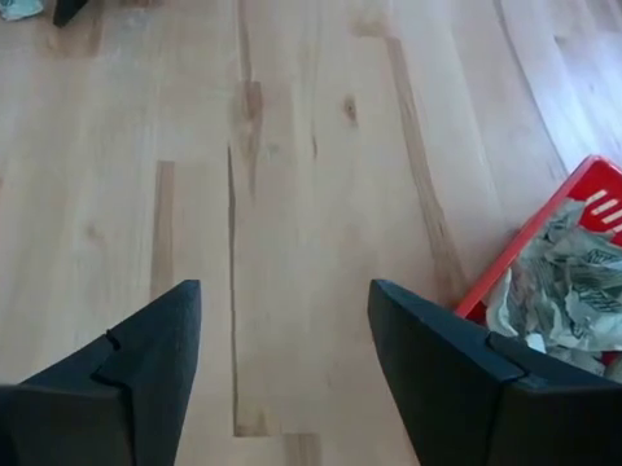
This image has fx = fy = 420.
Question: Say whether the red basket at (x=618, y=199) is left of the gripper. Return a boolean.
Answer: false

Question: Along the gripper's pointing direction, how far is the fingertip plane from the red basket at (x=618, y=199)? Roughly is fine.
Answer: 12 centimetres

